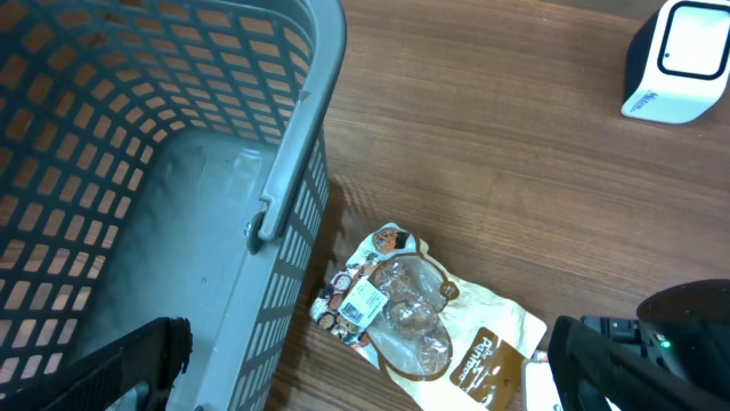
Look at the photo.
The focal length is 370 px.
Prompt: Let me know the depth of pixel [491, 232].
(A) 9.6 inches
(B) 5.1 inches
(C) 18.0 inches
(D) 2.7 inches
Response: C

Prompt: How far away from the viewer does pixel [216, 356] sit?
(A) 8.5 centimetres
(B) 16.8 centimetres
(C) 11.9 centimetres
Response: B

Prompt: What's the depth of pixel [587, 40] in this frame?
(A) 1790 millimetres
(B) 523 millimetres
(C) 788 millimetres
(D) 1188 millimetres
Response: B

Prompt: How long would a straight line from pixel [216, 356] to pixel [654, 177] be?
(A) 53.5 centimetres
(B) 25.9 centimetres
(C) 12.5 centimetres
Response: A

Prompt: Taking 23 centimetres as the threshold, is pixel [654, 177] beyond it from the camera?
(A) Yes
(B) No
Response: A

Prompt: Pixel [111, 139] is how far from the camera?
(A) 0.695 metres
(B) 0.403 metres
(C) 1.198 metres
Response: B

